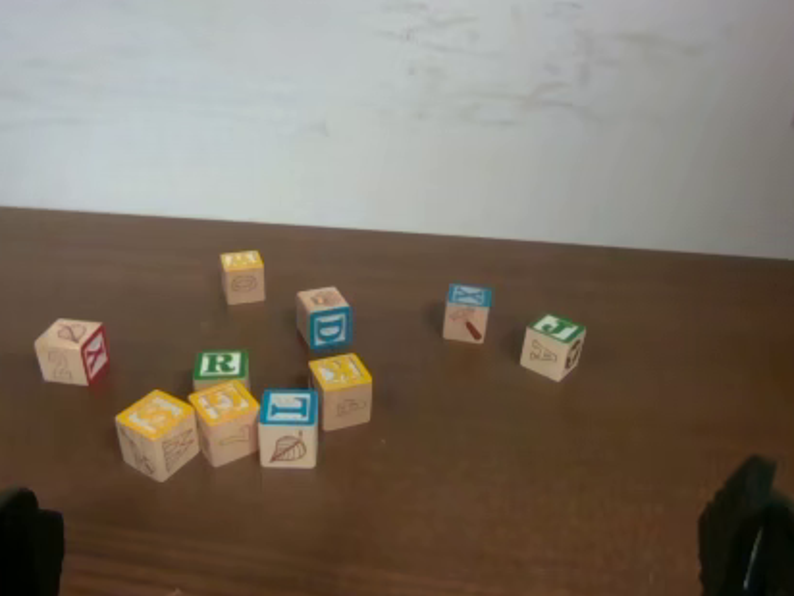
Prompt: Along the line the hand is pointing, how far ahead of the fingertips does the yellow block at [342, 373] lie?
Response: 24.5 centimeters along the approach axis.

Prompt: how far do I still have to push forward to be even with the blue-faced cube at [290, 406]
Response: Roughly 21.3 centimeters.

Prompt: Sideways move to line up with the blue-faced cube at [290, 406], please.
Response: Something like 3.4 centimeters to the left.

